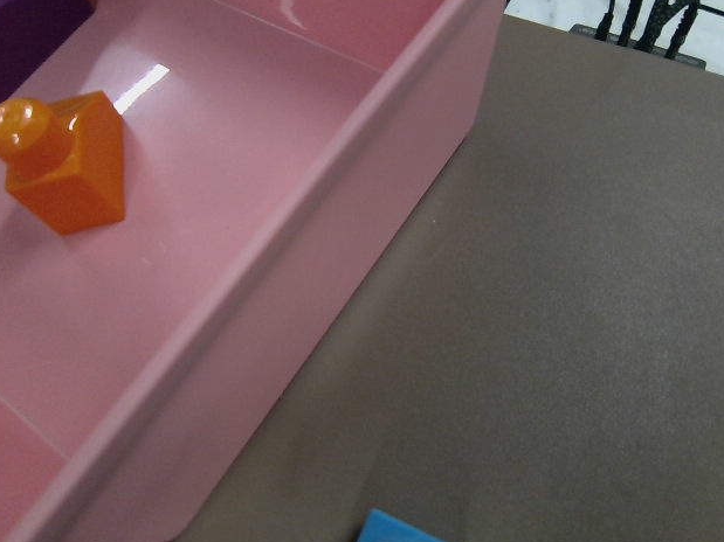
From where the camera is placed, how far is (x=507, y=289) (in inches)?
8.66

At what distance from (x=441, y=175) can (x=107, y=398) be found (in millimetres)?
169

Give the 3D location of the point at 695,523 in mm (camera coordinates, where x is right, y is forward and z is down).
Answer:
(111, 179, 84)

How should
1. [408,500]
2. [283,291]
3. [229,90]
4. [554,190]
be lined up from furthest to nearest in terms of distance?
[229,90] > [554,190] > [408,500] > [283,291]

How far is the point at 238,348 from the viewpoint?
0.462 ft

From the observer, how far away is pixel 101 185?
0.232m

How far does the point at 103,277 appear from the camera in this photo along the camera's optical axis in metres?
0.238

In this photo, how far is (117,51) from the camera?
0.972 feet

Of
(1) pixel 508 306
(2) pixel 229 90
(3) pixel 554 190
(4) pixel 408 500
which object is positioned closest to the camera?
(4) pixel 408 500

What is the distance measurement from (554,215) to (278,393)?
137 millimetres

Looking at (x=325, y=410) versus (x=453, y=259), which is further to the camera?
(x=453, y=259)

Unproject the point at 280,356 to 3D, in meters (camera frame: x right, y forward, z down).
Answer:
(-0.027, 0.180, 0.029)

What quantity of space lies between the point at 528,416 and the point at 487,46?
0.449 ft

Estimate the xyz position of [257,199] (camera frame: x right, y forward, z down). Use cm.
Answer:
(-4.7, 24.6, -3.3)

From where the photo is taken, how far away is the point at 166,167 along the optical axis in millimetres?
259

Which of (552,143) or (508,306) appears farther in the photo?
(552,143)

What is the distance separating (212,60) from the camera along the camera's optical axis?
0.938 ft

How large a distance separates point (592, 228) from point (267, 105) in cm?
16.3

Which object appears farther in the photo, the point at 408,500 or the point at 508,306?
the point at 508,306

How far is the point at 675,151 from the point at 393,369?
159 mm

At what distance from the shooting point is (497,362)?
0.682 ft

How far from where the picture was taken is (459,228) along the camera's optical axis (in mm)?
234

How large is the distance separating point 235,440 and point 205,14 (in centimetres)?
23.7
